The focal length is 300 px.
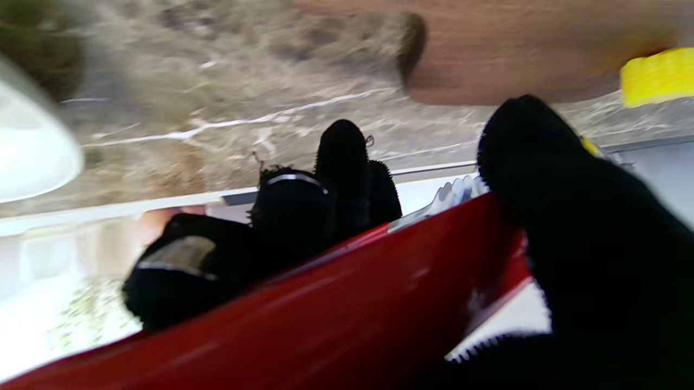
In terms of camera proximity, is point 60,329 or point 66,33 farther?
point 60,329

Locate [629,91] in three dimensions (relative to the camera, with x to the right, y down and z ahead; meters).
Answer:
(0.244, -0.085, 0.242)

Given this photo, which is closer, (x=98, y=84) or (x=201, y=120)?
(x=98, y=84)

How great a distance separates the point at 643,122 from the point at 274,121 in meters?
0.57

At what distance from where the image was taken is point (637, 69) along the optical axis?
23.4 cm

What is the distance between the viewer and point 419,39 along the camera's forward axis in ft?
0.63

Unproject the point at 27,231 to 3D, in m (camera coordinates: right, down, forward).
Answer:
(-0.464, 0.057, 0.435)

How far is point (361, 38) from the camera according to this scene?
0.604 ft

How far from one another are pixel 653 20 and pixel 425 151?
24.8 cm

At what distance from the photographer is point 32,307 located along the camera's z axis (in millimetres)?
418

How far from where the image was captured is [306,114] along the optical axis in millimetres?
259

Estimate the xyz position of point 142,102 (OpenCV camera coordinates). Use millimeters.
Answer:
(-135, -63, 204)

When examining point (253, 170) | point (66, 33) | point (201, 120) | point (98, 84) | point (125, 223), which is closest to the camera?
point (66, 33)

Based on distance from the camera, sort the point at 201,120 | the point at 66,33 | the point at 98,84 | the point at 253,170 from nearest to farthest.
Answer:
1. the point at 66,33
2. the point at 98,84
3. the point at 201,120
4. the point at 253,170

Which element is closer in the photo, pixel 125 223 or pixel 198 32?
pixel 198 32

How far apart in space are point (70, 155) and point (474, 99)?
31.6 cm

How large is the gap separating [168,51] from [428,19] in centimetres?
14.6

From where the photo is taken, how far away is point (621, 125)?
0.45 m

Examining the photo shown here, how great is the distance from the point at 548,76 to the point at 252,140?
0.27 m

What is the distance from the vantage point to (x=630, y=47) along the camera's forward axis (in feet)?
0.74

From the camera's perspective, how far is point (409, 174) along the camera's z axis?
525mm

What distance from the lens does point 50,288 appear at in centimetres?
42.8

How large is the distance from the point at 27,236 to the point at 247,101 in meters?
0.47
